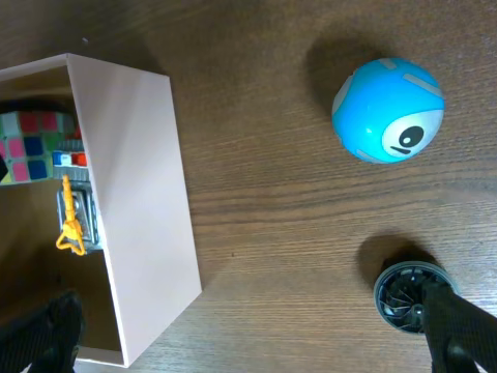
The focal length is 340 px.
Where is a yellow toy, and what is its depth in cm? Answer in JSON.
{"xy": [71, 232], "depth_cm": 23.1}
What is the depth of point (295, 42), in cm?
23.7
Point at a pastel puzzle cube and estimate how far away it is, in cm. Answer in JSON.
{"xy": [21, 135], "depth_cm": 25.9}
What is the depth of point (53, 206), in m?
0.338
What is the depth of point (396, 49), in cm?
21.8
